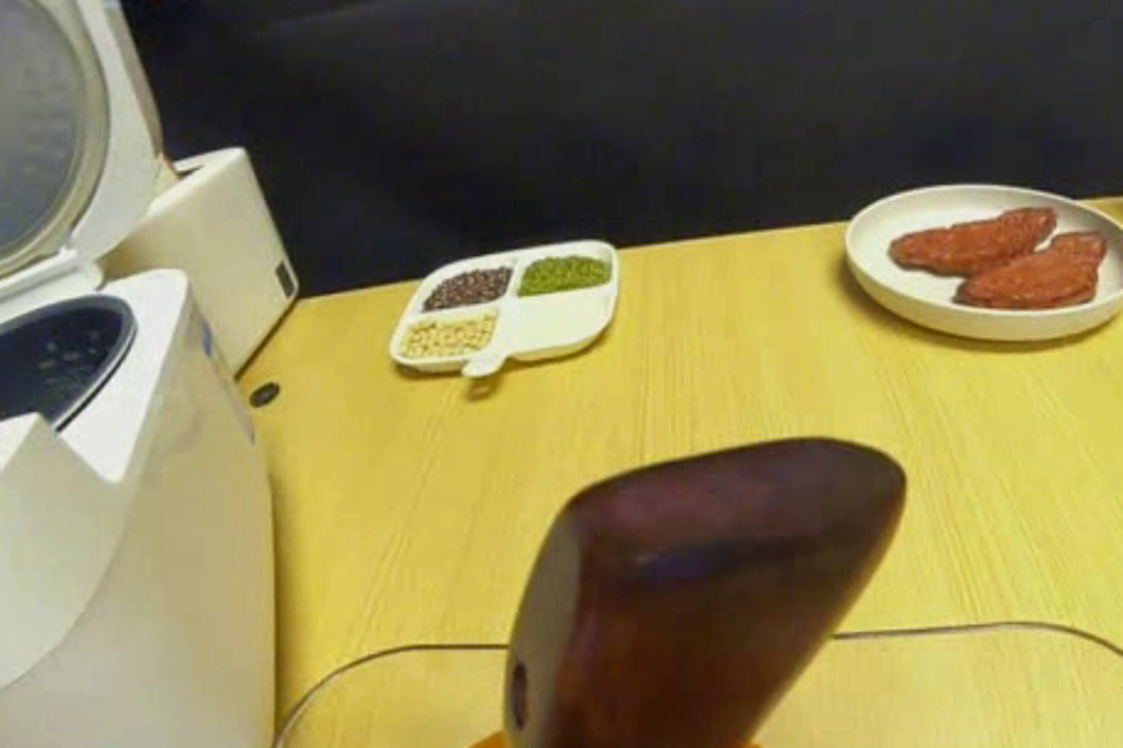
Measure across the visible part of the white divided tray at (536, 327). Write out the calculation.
Real span ≈ 16.4 cm
Edge pixels: (392, 336), (619, 286)
Span in pixels = sqrt((619 - 392)^2 + (336 - 286)^2) = 232 px
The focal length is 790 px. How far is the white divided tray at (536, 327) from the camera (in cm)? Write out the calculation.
Distance from the camera = focal length * real span / span in pixels = 790 * 16.4 / 232 = 55.8 cm
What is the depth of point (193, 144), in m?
0.655
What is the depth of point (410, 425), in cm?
46.6
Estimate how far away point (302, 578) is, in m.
0.358
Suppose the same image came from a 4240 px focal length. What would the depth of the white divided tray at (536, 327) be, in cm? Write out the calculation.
Distance from the camera = focal length * real span / span in pixels = 4240 * 16.4 / 232 = 299.7 cm
